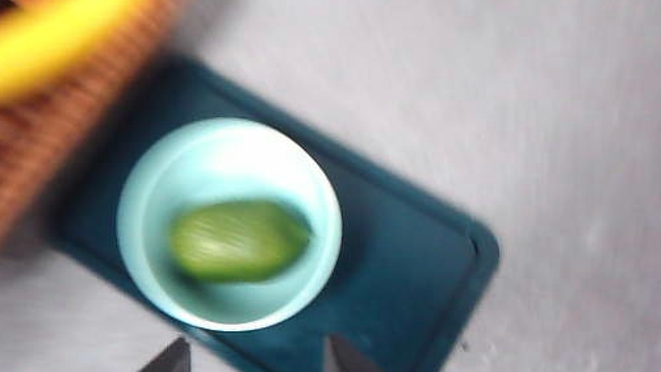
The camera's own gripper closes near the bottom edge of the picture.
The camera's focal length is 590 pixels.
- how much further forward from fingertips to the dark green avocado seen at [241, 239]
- 205 millimetres
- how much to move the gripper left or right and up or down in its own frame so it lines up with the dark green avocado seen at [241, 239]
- left 8 millimetres, then down 64 millimetres
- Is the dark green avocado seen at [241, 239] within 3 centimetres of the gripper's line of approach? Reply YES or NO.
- NO
